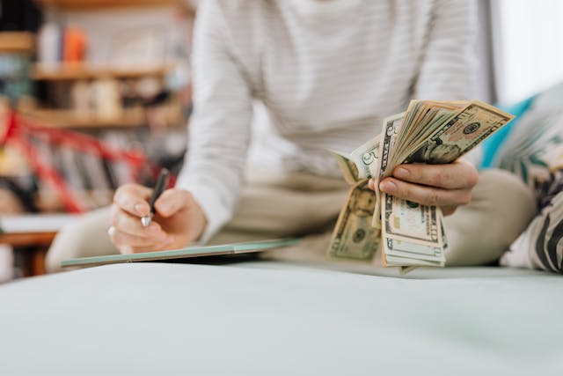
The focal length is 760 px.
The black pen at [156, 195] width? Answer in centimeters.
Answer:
roughly 0.9 cm
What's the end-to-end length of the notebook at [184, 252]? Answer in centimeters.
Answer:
roughly 23.5 cm
